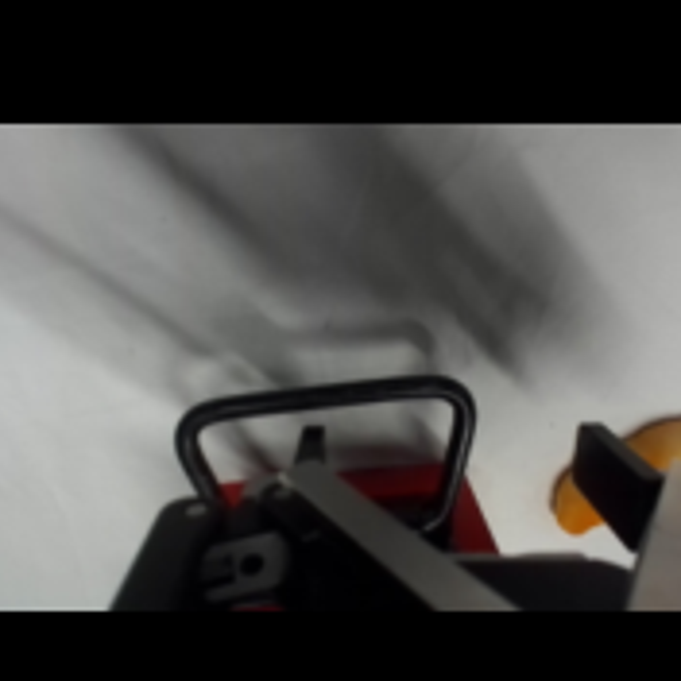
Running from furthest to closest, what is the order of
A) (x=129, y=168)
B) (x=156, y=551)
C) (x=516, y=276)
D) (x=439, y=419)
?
(x=439, y=419)
(x=516, y=276)
(x=129, y=168)
(x=156, y=551)

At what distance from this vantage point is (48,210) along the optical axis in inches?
6.01

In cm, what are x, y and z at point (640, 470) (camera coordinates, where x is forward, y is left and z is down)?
(11.3, -7.6, 3.3)

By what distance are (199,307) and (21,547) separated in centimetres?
16.1

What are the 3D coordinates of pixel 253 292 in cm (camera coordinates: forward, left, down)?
(16.8, 3.1, -1.7)

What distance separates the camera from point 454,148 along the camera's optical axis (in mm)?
149

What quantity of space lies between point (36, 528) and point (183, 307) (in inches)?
5.54

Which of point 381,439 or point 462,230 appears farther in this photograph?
point 381,439

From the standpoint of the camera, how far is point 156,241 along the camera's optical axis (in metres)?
0.158

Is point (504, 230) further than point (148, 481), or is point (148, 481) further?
point (148, 481)

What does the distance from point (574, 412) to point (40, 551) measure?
0.261m

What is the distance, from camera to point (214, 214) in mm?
155

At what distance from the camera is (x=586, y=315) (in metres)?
0.180

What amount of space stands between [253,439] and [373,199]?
0.110 m

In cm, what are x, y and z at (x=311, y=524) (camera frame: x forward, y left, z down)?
(9.6, 0.6, 3.9)

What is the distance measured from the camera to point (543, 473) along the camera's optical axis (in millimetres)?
221

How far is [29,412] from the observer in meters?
0.188

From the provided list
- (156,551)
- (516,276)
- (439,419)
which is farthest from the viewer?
(439,419)

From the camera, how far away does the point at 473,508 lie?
0.586 ft

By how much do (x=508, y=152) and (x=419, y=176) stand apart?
29 millimetres

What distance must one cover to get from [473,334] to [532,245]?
0.038m

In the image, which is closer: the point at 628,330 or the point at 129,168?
the point at 129,168

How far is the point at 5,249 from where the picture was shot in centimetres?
15.8
